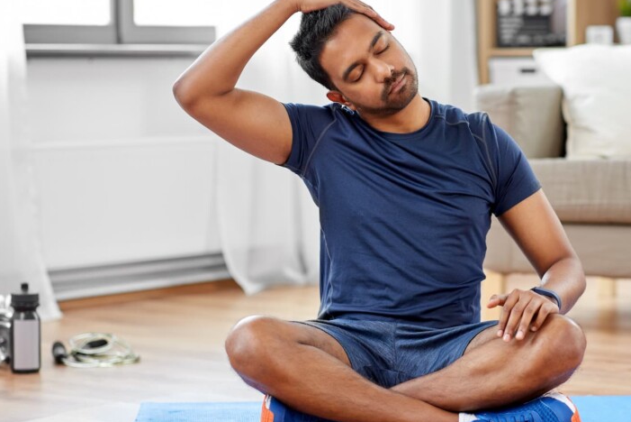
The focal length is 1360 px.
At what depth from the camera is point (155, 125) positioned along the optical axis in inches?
181

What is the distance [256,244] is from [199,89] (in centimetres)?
241

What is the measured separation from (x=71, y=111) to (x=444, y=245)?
228 centimetres

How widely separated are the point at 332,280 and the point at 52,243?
6.44 ft

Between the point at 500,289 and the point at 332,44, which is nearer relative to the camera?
the point at 332,44

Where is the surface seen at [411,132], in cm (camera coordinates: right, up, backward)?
(17, 14, -235)

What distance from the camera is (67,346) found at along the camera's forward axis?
3.45 metres

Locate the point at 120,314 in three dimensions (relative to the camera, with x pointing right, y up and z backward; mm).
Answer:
(-580, -306, -4050)

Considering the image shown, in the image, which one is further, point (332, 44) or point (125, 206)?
point (125, 206)

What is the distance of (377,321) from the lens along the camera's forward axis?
228 cm

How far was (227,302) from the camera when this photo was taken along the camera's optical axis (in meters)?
4.31

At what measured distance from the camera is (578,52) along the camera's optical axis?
405cm

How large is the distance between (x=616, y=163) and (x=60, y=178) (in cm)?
168

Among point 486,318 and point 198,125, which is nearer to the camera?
point 486,318

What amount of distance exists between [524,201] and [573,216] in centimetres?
135

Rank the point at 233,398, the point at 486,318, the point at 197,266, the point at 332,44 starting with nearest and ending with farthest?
the point at 332,44
the point at 233,398
the point at 486,318
the point at 197,266

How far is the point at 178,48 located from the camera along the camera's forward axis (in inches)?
181

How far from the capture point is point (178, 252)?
179 inches

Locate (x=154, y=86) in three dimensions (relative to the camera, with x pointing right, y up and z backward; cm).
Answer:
(-55, 42, -460)

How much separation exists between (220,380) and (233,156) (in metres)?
1.70

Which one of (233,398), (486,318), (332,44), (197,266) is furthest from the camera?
(197,266)

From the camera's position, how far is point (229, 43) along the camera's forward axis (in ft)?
7.52

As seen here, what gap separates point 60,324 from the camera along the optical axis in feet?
12.6
